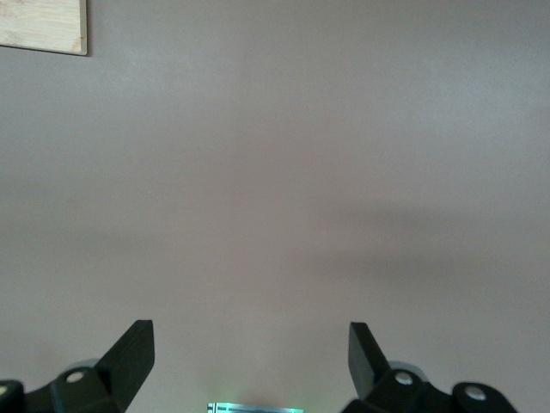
Of the surface at (249, 356) and the surface at (417, 115), the one in front from the camera's view is the surface at (417, 115).
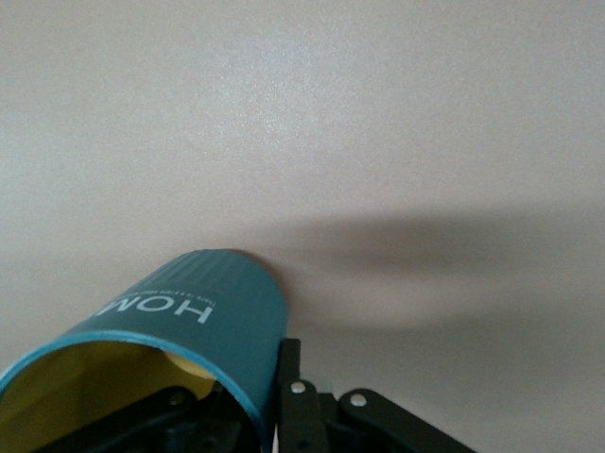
Of the surface at (220, 373) and the surface at (544, 180), the one in front from the camera's view is the surface at (220, 373).
